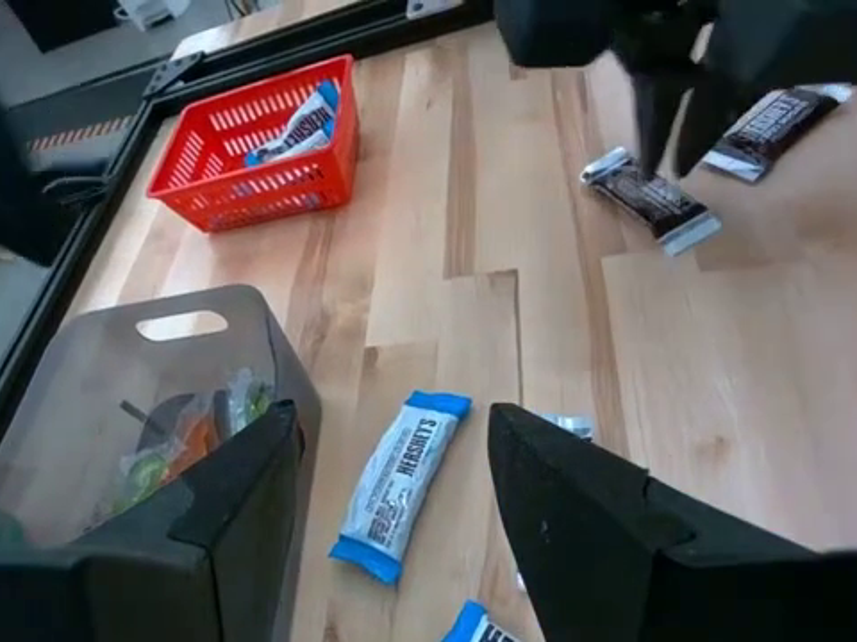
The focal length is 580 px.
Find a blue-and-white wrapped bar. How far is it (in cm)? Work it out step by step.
Location: (395, 485)
Endpoints: (362, 569), (436, 392)
Apparent size = sqrt((436 - 362)**2 + (569 - 392)**2) = 192 px
Real size ~ 9.1 cm
Distance = focal length * real size / apparent size = 580 * 9.1 / 192 = 27.5 cm
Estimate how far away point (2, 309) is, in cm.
223.2
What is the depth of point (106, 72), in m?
3.250
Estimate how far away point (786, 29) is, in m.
0.182
